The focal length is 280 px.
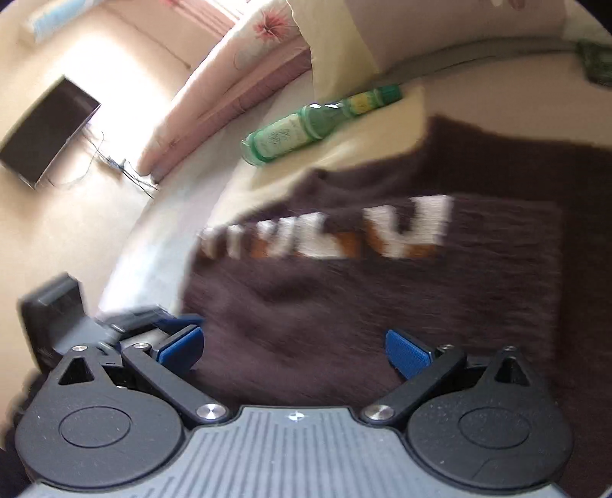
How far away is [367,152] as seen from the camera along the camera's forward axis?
246 mm

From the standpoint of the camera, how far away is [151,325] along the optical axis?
10.76 inches

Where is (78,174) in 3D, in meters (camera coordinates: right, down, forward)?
(-1.347, -0.557, 1.328)

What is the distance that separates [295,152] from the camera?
34.8 centimetres

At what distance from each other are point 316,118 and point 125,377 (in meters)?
0.322

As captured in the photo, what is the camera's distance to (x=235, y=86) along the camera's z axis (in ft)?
1.973

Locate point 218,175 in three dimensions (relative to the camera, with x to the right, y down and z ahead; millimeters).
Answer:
(-153, -175, 532)

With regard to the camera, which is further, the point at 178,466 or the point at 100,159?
the point at 100,159

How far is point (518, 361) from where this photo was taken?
0.208ft

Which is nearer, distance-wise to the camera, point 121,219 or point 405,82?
point 405,82

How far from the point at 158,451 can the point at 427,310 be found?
0.410 feet

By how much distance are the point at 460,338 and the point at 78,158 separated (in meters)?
2.003

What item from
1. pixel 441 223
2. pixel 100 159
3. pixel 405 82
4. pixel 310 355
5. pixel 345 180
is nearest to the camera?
pixel 441 223

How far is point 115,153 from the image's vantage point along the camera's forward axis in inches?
59.36

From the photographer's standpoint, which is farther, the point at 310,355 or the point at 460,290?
the point at 310,355

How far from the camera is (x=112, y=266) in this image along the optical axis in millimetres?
1508

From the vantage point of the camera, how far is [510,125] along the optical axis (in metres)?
0.147

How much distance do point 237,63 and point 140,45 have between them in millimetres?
2031

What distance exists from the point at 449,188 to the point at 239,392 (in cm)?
18.9

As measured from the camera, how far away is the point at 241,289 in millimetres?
243

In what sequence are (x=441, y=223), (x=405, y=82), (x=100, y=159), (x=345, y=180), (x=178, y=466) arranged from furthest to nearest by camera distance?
(x=100, y=159) > (x=405, y=82) > (x=345, y=180) > (x=441, y=223) > (x=178, y=466)

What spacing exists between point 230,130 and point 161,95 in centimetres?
164.3

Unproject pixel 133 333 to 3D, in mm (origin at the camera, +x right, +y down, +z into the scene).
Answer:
(-169, 72, 258)
